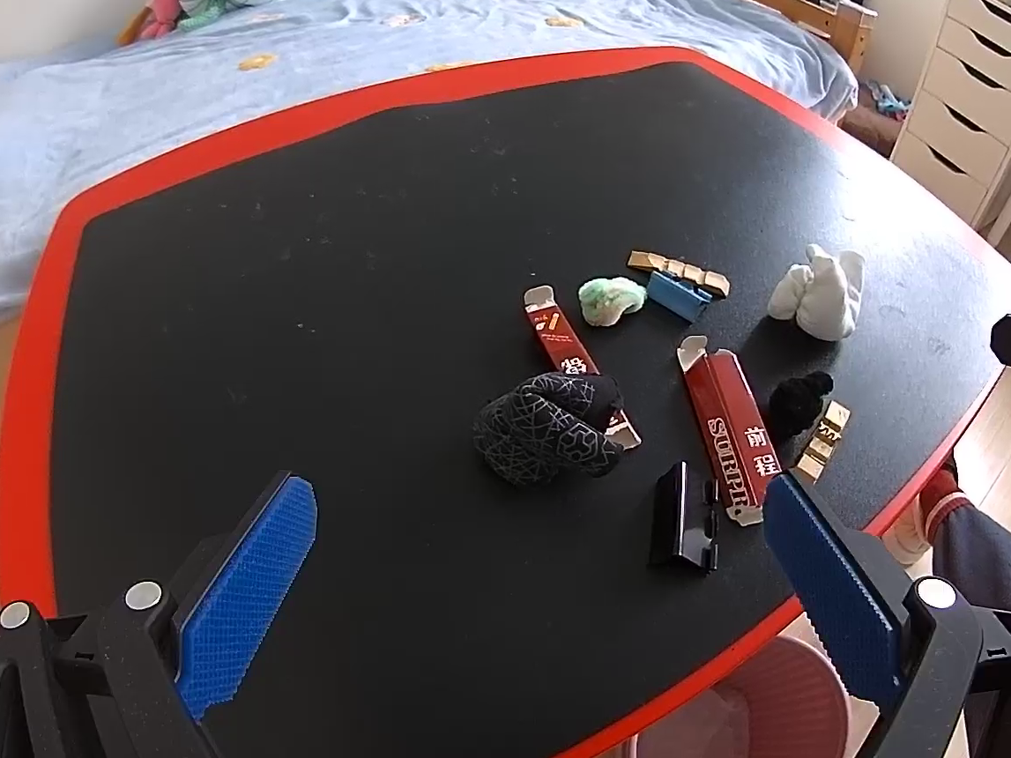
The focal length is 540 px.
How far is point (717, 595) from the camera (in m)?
0.18
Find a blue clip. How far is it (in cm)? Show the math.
Position in the image: (682, 299)
Opposite edges: (650, 278), (703, 310)
Size in pixels = √((703 - 650)² + (310 - 278)²) = 62 px
Physical size ≈ 3.3 cm
Depth = focal length × physical size / size in pixels = 540 × 3.3 / 62 = 28.7 cm
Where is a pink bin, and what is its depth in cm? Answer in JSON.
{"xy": [795, 696], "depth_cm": 40.2}
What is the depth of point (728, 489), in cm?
21.1
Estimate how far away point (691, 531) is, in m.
0.19
